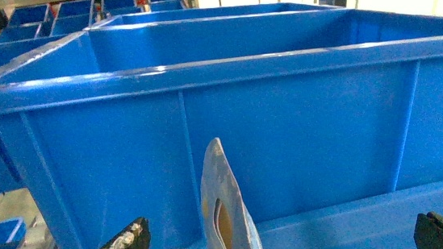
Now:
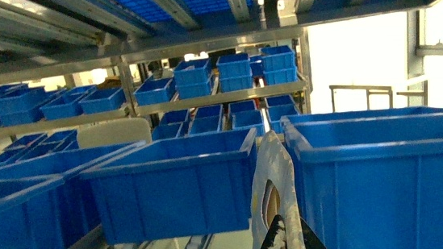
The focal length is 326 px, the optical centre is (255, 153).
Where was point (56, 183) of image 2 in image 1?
out of view
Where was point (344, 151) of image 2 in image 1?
[28, 91]
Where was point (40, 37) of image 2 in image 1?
out of view
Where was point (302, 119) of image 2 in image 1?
[126, 21]
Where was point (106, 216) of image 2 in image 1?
out of view
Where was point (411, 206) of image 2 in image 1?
[184, 169]
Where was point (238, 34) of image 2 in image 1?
out of view
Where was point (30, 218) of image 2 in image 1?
out of view
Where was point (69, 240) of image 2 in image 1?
out of view
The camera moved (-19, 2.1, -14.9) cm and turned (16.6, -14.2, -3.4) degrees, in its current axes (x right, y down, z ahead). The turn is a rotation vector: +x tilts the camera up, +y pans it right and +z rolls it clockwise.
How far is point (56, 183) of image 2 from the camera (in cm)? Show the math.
Match in image 1: out of view, so can't triangulate
Depth ~ 64.0 cm
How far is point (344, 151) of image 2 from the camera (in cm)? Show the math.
Match in image 1: (28, 91)
Lens distortion: small
Without the rotation = (28, 91) rotated by (-16.6, 14.2, 3.4) degrees = (136, 179)
Parallax in x = 136 - 344 = -208 px
Pixels from centre = 136 - 255 = -119 px
Depth = (focal length * move right - pixels from centre * move ahead) / parallax = (326 * (-19) - (-119) * (-14.9)) / (-208) = (-6194 - 1773.1) / (-208) = -7967.1 / (-208) = 38.3 cm
